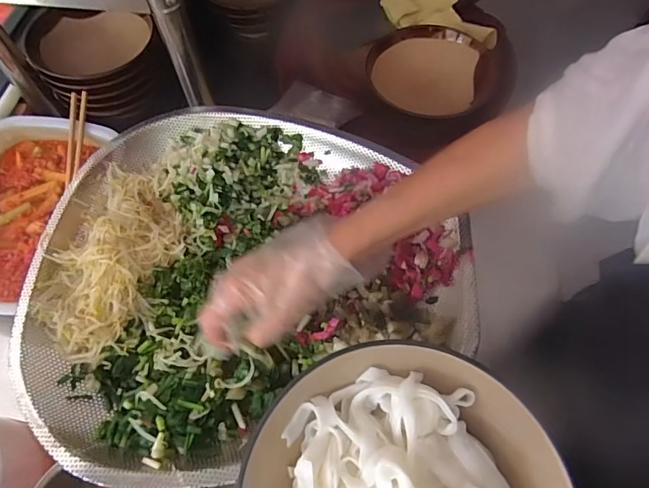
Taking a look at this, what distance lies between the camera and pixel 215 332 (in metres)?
0.401

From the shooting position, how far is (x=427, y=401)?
30.9cm

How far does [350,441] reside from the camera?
302 millimetres

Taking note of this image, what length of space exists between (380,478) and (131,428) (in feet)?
0.791

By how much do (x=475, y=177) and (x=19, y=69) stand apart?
64.5cm

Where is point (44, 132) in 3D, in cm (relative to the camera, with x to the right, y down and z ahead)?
(-40.2, -16.0, 62.8)

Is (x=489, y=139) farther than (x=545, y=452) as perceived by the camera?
Yes

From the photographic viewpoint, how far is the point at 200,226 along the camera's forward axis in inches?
19.71

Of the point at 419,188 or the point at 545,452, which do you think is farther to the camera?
the point at 419,188

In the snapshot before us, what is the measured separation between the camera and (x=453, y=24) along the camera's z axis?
77.3cm

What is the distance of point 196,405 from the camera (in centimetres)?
40.3

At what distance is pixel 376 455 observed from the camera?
0.958 ft

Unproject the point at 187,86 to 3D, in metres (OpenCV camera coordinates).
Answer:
(-0.183, -0.210, 0.587)

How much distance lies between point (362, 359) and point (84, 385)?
0.976 feet

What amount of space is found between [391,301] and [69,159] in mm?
504

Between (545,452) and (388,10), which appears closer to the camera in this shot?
(545,452)

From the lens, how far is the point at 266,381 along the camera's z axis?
42.7 centimetres

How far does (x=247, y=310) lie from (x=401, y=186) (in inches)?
6.63

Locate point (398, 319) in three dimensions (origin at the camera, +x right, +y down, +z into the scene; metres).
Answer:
(0.071, 0.072, 0.437)

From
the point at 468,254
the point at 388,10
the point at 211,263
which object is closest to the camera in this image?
the point at 468,254

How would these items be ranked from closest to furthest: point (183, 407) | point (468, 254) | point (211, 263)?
point (183, 407) → point (468, 254) → point (211, 263)

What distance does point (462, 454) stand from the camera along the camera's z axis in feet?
0.981

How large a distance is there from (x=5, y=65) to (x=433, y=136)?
62.0 cm
